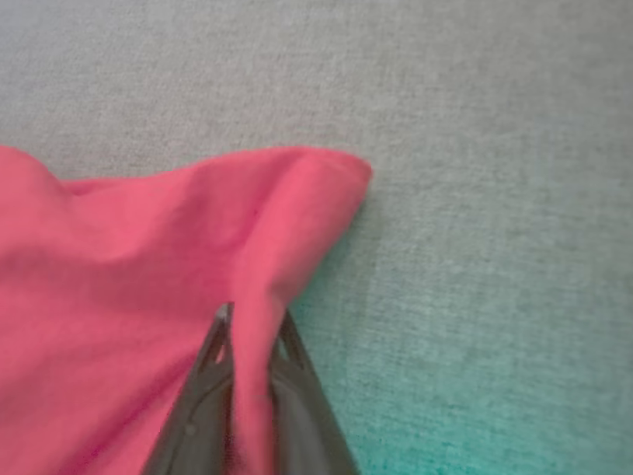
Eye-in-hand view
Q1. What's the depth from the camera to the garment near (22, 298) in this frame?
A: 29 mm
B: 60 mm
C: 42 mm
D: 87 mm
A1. D

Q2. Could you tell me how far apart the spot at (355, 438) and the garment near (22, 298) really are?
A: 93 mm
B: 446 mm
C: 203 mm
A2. A

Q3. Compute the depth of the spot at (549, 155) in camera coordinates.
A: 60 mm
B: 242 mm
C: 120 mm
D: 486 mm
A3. C

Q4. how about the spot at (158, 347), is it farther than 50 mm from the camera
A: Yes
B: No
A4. A

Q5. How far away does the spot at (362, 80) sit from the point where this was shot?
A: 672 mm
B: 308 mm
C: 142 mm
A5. C

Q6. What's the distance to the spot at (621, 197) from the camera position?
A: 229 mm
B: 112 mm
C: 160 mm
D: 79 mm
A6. B

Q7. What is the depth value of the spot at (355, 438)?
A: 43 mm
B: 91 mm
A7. B

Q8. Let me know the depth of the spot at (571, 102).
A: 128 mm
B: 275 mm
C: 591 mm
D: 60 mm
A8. A

